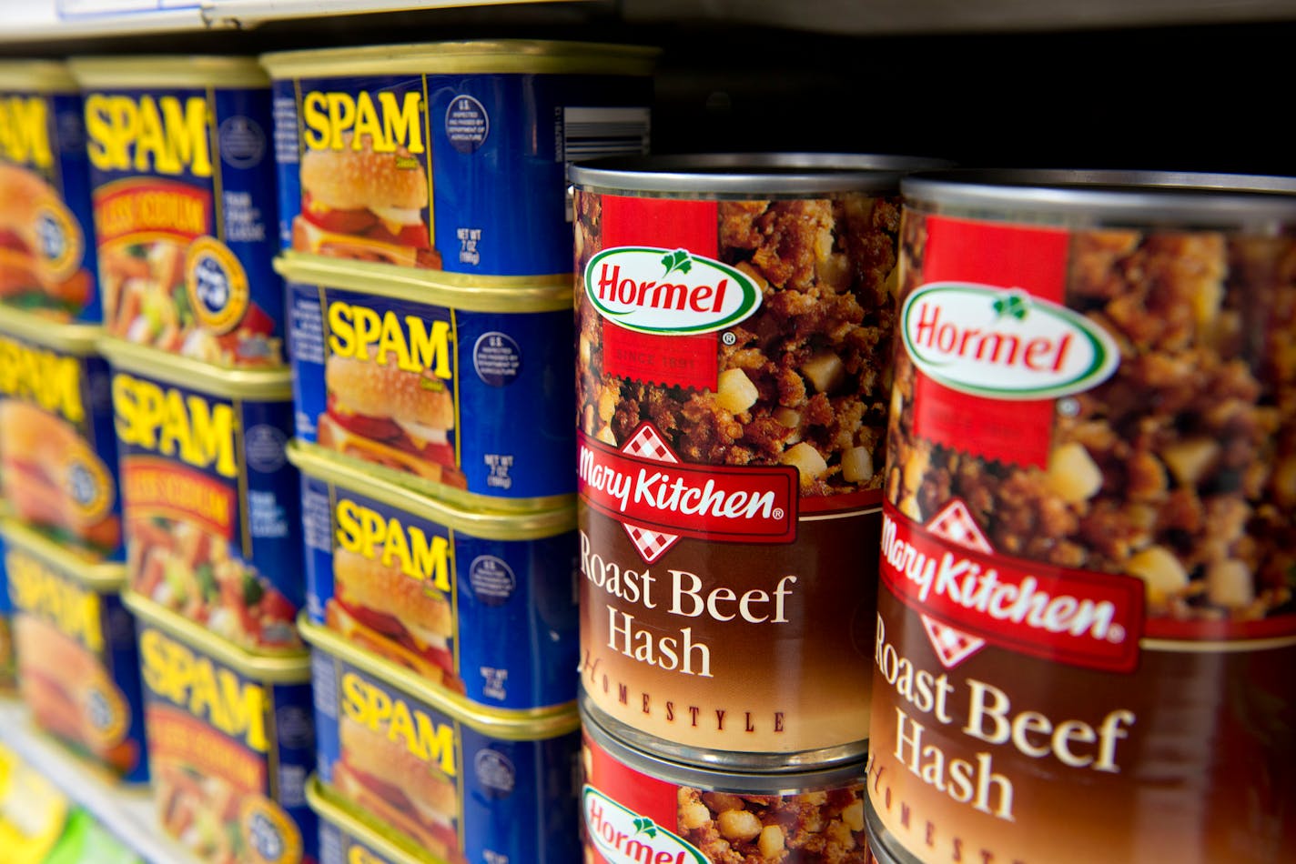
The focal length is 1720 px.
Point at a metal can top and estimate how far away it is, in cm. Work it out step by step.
Pixel: (467, 58)
Edge pixels: (260, 58), (657, 55)
Size in pixels = sqrt((657 - 260)**2 + (58 - 55)**2) = 397 px
True size ~ 8.7 cm
Distance from the camera = focal length * true size / size in pixels = 1720 * 8.7 / 397 = 37.7 cm
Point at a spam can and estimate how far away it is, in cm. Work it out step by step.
Pixel: (449, 149)
Edge pixels: (281, 176), (647, 118)
Size in pixels = sqrt((647 - 281)**2 + (176 - 118)**2) = 371 px
True size ~ 8.2 cm
Distance from the camera = focal length * true size / size in pixels = 1720 * 8.2 / 371 = 38.0 cm
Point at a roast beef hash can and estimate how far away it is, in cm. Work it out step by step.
Pixel: (733, 445)
Edge pixels: (733, 760), (737, 159)
Size in pixels = sqrt((737 - 733)**2 + (760 - 159)**2) = 601 px
True size ~ 11.4 cm
Distance from the camera = focal length * true size / size in pixels = 1720 * 11.4 / 601 = 32.6 cm
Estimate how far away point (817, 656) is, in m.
0.332
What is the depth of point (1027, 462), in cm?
27.6
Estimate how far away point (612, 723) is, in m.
0.353
